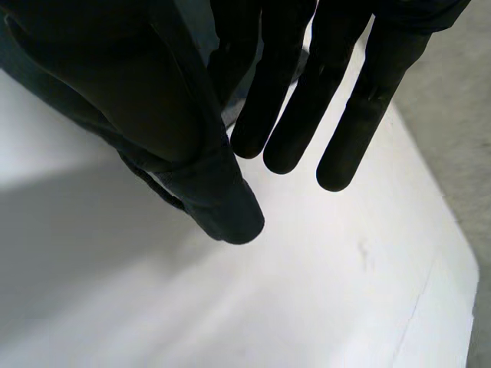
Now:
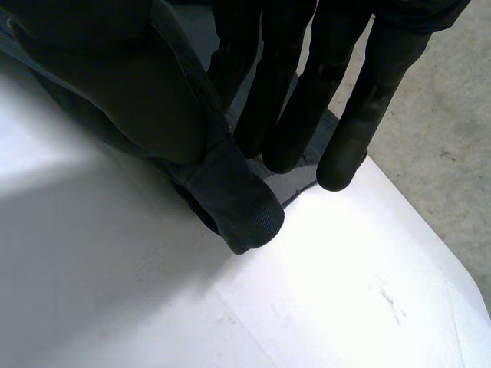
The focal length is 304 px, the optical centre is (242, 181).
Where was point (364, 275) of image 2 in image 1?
[348, 229]
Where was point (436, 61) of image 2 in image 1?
out of view
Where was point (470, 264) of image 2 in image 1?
[479, 252]
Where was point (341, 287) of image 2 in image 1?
[323, 231]
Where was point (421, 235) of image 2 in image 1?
[432, 215]
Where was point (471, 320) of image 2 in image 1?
[447, 291]
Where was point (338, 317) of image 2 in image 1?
[313, 248]
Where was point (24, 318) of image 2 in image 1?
[134, 195]
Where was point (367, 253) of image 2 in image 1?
[359, 215]
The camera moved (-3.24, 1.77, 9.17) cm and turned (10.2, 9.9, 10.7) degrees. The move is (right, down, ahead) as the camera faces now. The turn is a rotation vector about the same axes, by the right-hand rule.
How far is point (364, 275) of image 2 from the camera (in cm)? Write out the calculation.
Match in image 1: (348, 229)
Lens distortion: small
Corrected for the turn = (348, 229) rotated by (-10.2, -9.9, -10.7) degrees = (307, 267)
Disparity in x = 307 − 364 = -57 px
Pixels from centre = 307 − 242 = 65 px
Depth = (focal length × move right − pixels from centre × move ahead) / disparity = (304 × (-3.24) − 65 × 9.17) / (-57) = (-984.96 − 596.05) / (-57) = -1581.01 / (-57) = 27.7 cm
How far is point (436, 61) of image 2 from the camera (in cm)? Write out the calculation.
Match in image 1: out of view, so can't triangulate
Depth ≈ 52.7 cm
